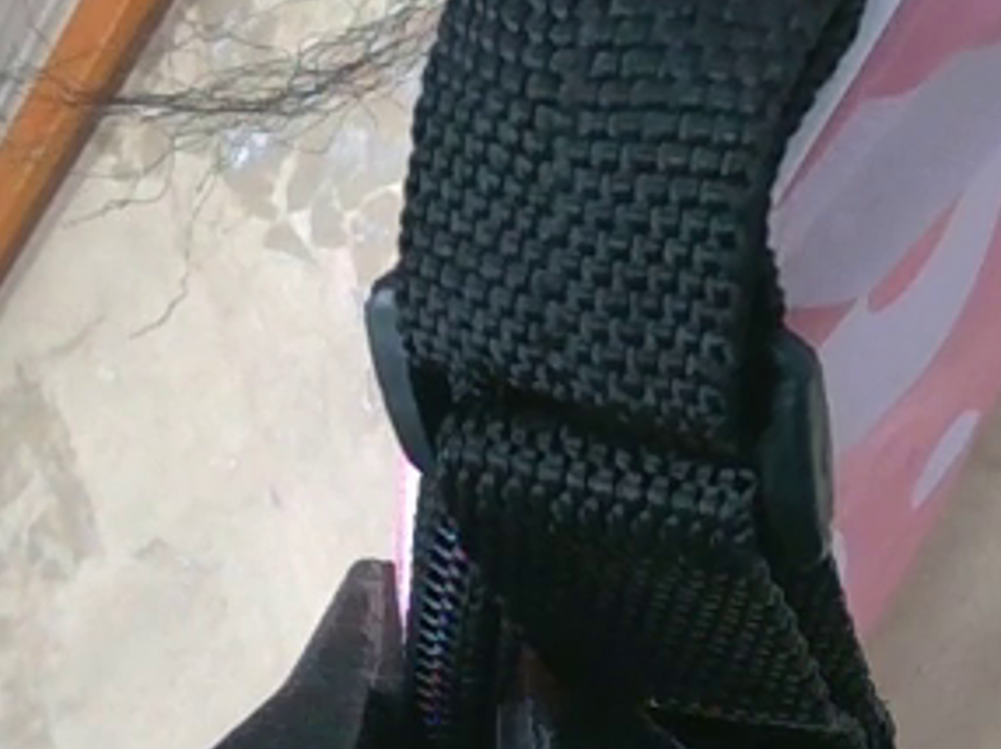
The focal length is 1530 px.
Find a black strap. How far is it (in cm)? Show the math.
Pixel: (600, 379)
Opposite edges: (378, 350), (783, 327)
Size in pixels = sqrt((783 - 378)**2 + (350 - 327)**2) = 406 px
Actual size ~ 2.5 cm
Distance = focal length * actual size / size in pixels = 1530 * 2.5 / 406 = 9.4 cm
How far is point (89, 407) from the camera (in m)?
0.530
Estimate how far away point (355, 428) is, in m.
0.445
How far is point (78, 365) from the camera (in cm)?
53.1
